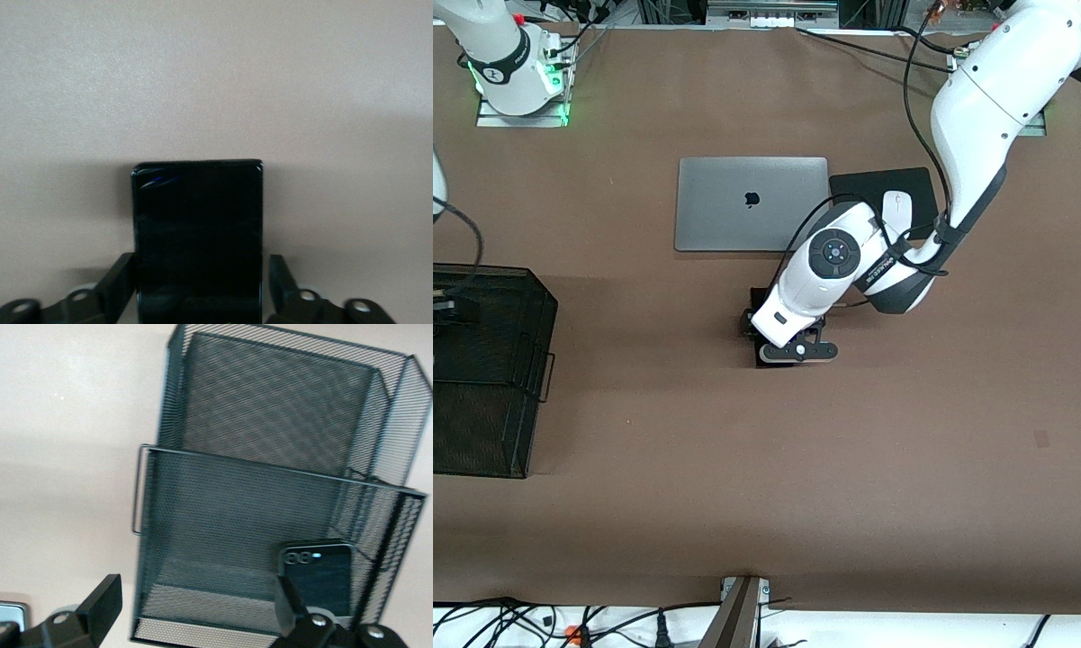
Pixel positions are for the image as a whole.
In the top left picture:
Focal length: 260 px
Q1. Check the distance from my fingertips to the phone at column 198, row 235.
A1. about 4.6 cm

